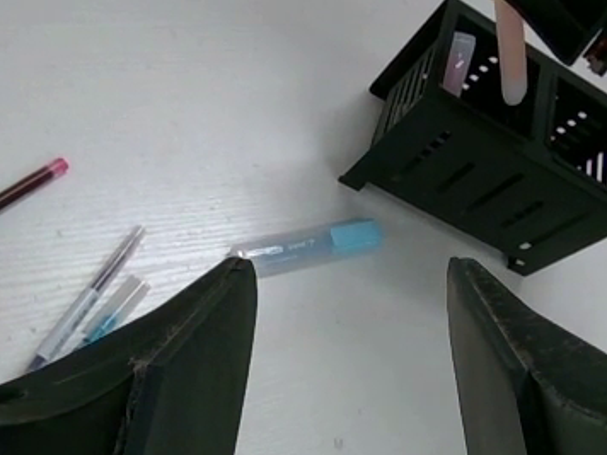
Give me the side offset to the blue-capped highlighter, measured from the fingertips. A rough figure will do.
Left: 0.04m.
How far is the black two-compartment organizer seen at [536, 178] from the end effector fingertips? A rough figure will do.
Around 0.34m.
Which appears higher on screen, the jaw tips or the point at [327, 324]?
The jaw tips.
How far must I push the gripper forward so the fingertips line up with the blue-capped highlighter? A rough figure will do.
Around 0.20m.
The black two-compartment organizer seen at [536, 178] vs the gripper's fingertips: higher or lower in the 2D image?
Higher.
